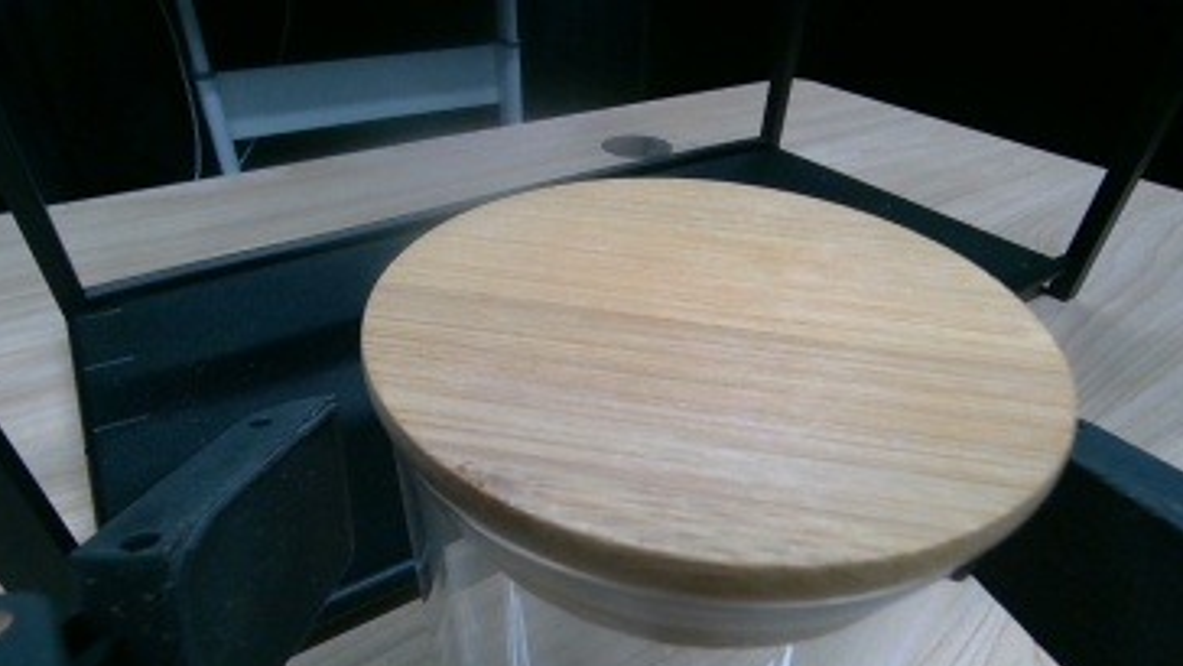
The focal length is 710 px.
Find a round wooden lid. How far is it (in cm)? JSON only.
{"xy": [713, 388], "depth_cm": 6.0}
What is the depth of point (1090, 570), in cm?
6.9
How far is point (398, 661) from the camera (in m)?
0.178
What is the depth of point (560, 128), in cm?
53.9
